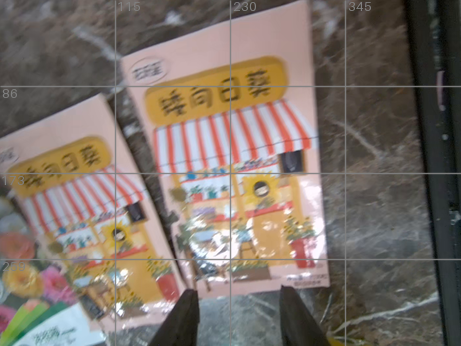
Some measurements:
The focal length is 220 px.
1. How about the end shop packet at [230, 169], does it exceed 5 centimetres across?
yep
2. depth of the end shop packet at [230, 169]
It's roughly 14.7 centimetres from the lens.
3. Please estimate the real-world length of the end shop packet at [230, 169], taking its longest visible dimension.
About 17.8 centimetres.
